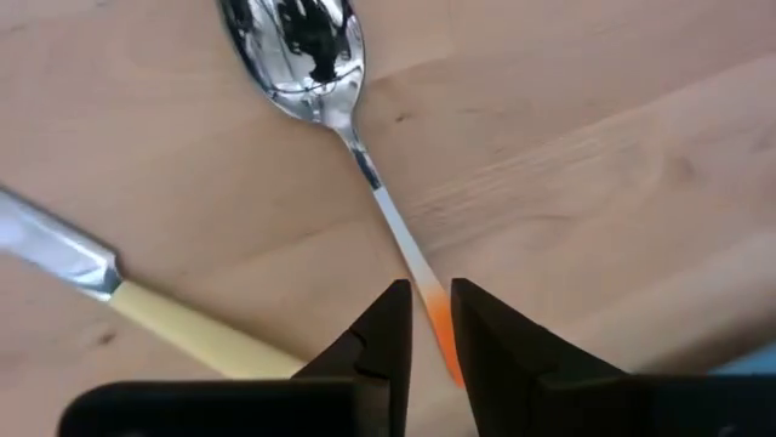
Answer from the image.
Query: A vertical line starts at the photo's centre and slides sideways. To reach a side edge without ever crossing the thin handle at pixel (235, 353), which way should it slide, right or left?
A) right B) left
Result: A
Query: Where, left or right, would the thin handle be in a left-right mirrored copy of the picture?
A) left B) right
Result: B
